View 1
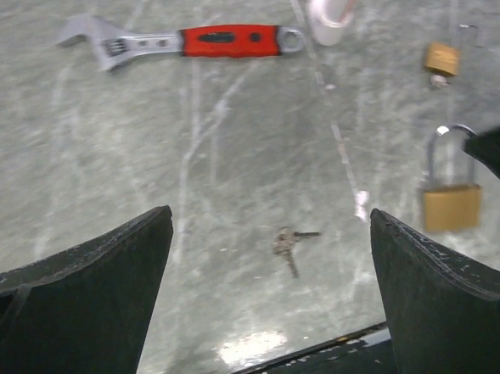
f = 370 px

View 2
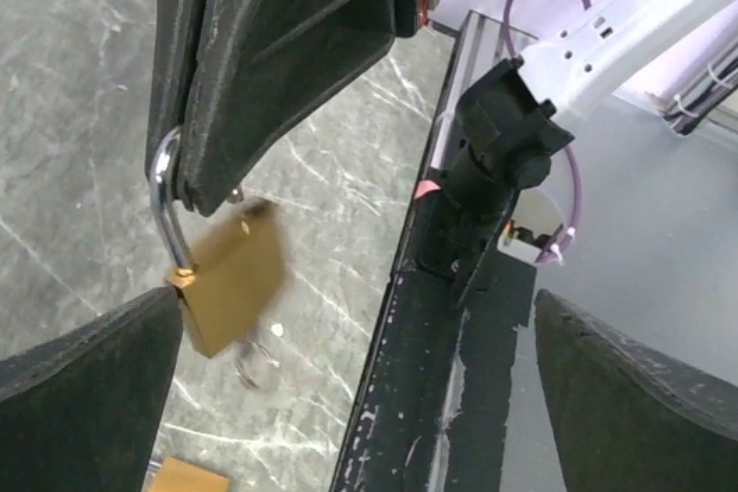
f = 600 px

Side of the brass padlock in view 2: left.
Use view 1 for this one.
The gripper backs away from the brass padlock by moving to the left.
